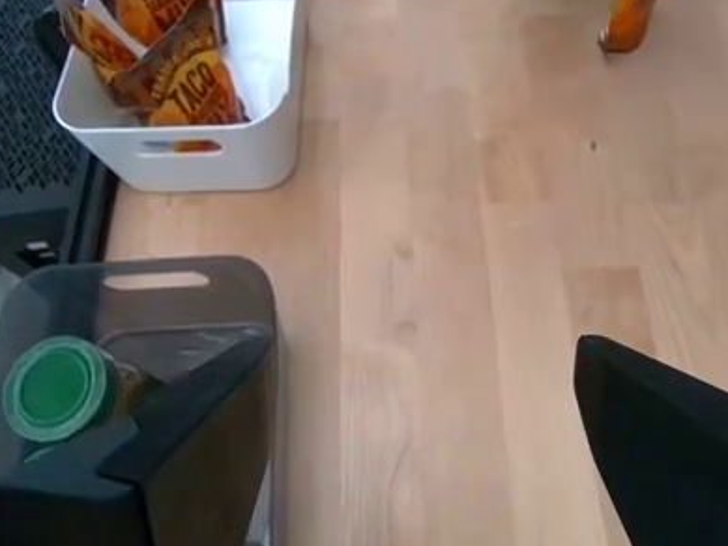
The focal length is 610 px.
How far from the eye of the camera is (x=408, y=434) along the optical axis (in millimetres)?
346

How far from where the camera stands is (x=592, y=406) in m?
0.10

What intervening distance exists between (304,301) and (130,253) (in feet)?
0.41

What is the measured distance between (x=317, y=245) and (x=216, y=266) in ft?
0.33

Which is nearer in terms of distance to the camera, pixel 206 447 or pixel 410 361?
pixel 206 447

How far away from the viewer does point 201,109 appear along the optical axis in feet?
1.19

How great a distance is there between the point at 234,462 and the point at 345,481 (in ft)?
0.89

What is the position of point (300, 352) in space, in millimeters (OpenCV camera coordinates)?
(-39, 48, 370)

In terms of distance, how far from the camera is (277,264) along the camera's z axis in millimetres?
395

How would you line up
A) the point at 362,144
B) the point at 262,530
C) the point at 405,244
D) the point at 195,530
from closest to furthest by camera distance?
the point at 195,530 < the point at 262,530 < the point at 405,244 < the point at 362,144

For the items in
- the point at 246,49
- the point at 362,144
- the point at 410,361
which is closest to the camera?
the point at 410,361

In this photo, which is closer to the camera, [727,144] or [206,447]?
[206,447]

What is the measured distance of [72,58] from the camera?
0.37 m

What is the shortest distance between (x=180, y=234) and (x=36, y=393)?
0.17 m

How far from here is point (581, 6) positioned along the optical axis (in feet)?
1.53

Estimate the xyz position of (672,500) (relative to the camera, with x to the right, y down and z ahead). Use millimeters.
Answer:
(40, 29, 78)

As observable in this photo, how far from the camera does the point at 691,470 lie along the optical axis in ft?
0.24

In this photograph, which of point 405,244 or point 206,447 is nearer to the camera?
point 206,447

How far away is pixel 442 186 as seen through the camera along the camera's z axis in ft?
1.34

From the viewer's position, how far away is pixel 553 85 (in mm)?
437

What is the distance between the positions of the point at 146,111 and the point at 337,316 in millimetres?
163

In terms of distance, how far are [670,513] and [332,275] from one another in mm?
318

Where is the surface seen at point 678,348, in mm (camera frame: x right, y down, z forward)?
(186, 45, 354)
